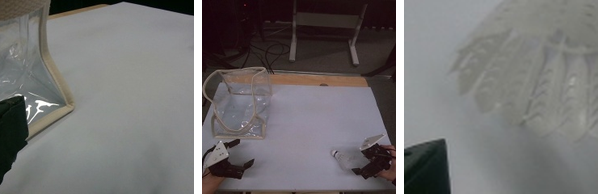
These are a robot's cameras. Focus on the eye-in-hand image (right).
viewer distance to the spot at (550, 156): 14.3 cm
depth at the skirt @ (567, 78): 14.7 cm
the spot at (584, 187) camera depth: 13.7 cm
